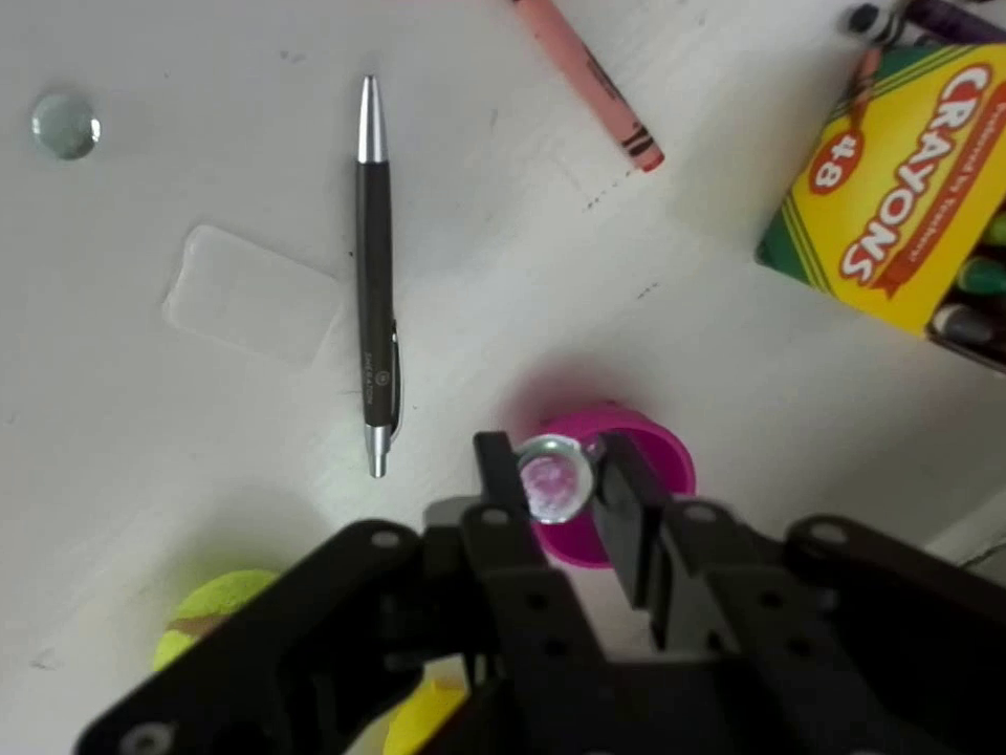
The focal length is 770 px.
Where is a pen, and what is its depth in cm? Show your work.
Pixel: (374, 283)
Edge pixels: (364, 77), (386, 472)
Size in pixels = sqrt((386 - 364)^2 + (472 - 77)^2) = 396 px
True size: about 13.7 cm
Depth = focal length * true size / size in pixels = 770 * 13.7 / 396 = 26.6 cm
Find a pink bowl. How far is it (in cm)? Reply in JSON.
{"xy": [672, 451], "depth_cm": 25.6}
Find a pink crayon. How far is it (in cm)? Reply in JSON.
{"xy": [591, 88], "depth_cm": 24.0}
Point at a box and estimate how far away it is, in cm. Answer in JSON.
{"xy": [908, 206], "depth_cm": 20.7}
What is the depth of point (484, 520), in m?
0.13
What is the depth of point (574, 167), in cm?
25.1
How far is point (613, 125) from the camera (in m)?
0.24
